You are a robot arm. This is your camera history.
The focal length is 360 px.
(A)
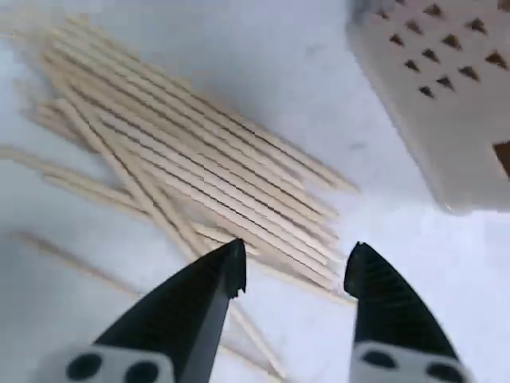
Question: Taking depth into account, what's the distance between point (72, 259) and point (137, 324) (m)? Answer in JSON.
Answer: {"result_m": 0.123}

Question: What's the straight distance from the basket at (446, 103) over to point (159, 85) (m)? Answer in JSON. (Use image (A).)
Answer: {"result_m": 0.152}

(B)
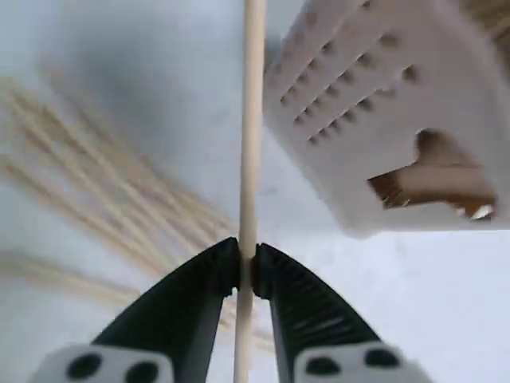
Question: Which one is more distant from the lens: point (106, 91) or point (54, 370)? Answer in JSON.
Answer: {"result": "point (106, 91)"}

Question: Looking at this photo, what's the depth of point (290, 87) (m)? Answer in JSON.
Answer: {"result_m": 0.207}

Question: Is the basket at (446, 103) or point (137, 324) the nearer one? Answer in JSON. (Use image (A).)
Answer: {"result": "point (137, 324)"}

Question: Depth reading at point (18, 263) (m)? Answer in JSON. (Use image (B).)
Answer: {"result_m": 0.211}

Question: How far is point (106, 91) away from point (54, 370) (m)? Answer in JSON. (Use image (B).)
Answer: {"result_m": 0.198}

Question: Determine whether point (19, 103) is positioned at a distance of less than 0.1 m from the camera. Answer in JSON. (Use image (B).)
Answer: {"result": false}

